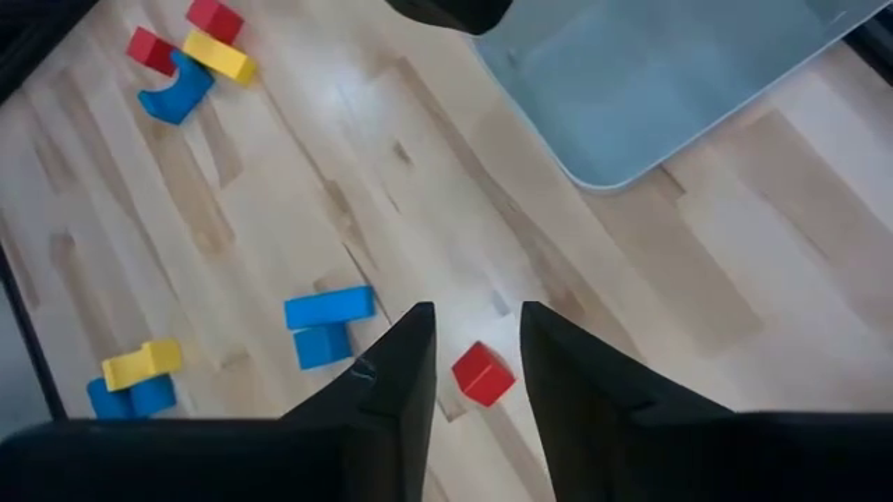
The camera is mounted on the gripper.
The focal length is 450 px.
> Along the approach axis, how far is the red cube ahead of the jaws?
173 mm
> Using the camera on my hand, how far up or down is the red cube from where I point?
139 mm down
